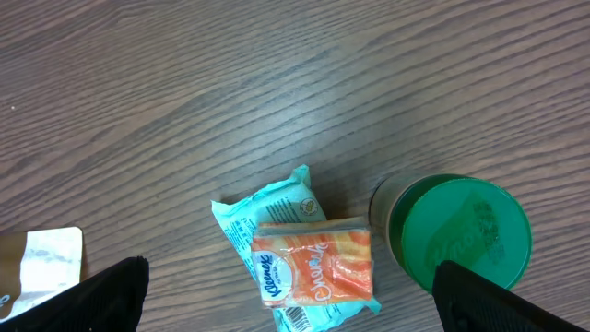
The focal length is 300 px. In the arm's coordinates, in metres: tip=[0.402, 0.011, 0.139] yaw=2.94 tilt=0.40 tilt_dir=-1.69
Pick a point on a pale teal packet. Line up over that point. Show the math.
Pale teal packet: at (283, 203)
Spot straight below the gripper: (298, 210)
Gap right in the picture ≈ -0.010 m
Gap up in the picture ≈ 0.005 m
Picture right, in the arm's axes = (cos(yaw), sin(yaw)) = (cos(2.94), sin(2.94)) = (-0.980, 0.200)
Picture up, in the arm's axes = (-sin(yaw), cos(yaw)) = (-0.200, -0.980)
Move = gap right · picture right + gap up · picture up = -0.010 · (-0.980, 0.200) + 0.005 · (-0.200, -0.980) = (0.009, -0.007) m
New position = tip + move = (0.402, 0.011) + (0.009, -0.007) = (0.411, 0.004) m
Length of the move = √(0.009² + (-0.007)²) = 0.011 m
Lined up before the move (within 0.02 m)? 0.011 < 0.02, so yes
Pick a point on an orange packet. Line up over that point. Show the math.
Orange packet: at (310, 256)
Spot straight below the gripper: (298, 210)
Gap right in the picture ≈ 0.008 m
Gap up in the picture ≈ -0.025 m
Picture right, in the arm's axes = (cos(yaw), sin(yaw)) = (cos(2.94), sin(2.94)) = (-0.980, 0.200)
Picture up, in the arm's axes = (-sin(yaw), cos(yaw)) = (-0.200, -0.980)
Move = gap right · picture right + gap up · picture up = 0.008 · (-0.980, 0.200) + (-0.025) · (-0.200, -0.980) = (-0.003, 0.026) m
New position = tip + move = (0.402, 0.011) + (-0.003, 0.026) = (0.399, 0.037) m
Length of the move = √((-0.003)² + 0.026²) = 0.026 m
Lined up before the move (within 0.02 m)? 0.026 ≥ 0.02, so no
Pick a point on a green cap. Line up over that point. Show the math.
Green cap: at (466, 225)
Spot straight below the gripper: (298, 210)
Gap right in the picture ≈ 0.087 m
Gap up in the picture ≈ 0.003 m
Picture right, in the arm's axes = (cos(yaw), sin(yaw)) = (cos(2.94), sin(2.94)) = (-0.980, 0.200)
Picture up, in the arm's axes = (-sin(yaw), cos(yaw)) = (-0.200, -0.980)
Move = gap right · picture right + gap up · picture up = 0.087 · (-0.980, 0.200) + 0.003 · (-0.200, -0.980) = (-0.086, 0.014) m
New position = tip + move = (0.402, 0.011) + (-0.086, 0.014) = (0.316, 0.025) m
Length of the move = √((-0.086)² + 0.014²) = 0.087 m
Lined up before the move (within 0.02 m)? 0.087 ≥ 0.02, so no
